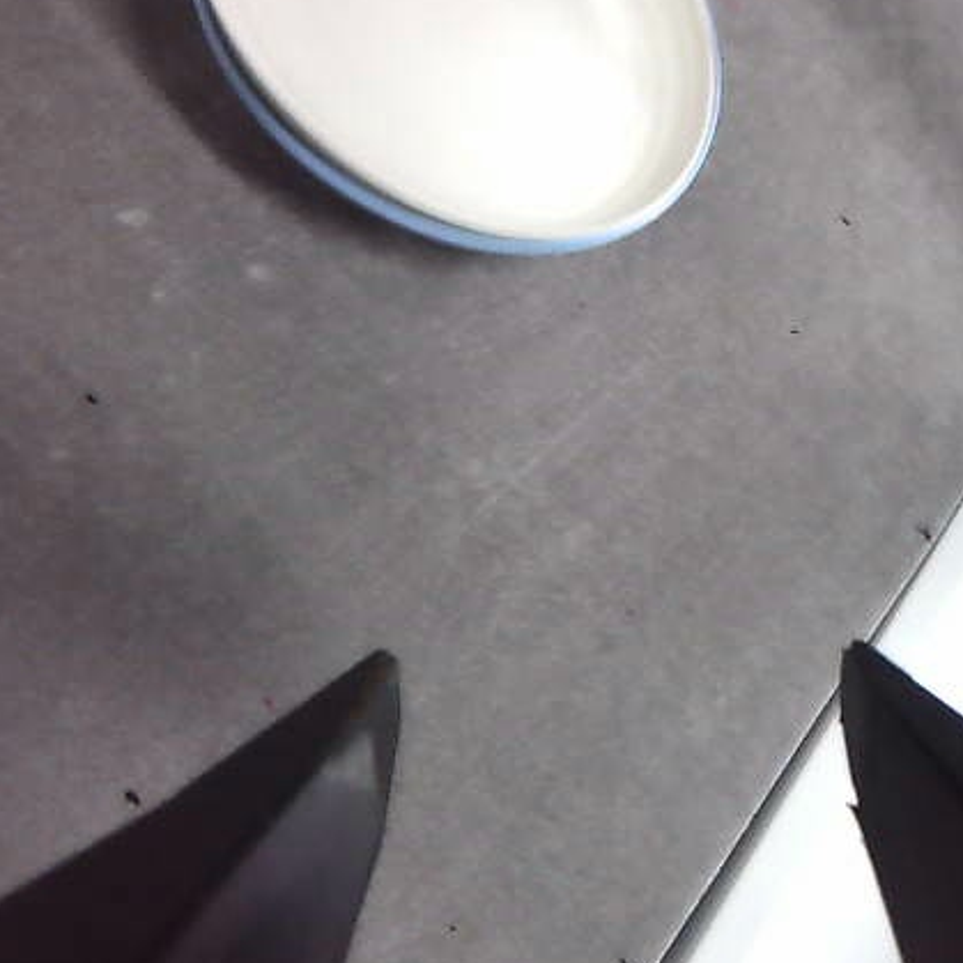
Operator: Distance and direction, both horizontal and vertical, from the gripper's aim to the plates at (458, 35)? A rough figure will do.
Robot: left: 7 cm / up: 7 cm
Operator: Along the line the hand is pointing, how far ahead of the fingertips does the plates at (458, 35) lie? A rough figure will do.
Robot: 35 cm
